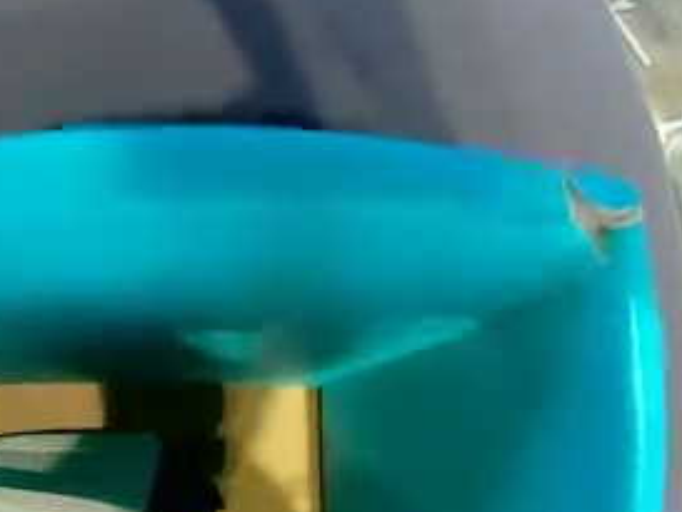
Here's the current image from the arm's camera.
Is the camera closer to the spot at pixel [383, 495] than to the spot at pixel [316, 300]? -> no
Is the camera closer to the spot at pixel [378, 398] than to the spot at pixel [311, 71]? -> yes
Is the camera closer to the spot at pixel [198, 265] than to the spot at pixel [455, 475]? -> yes
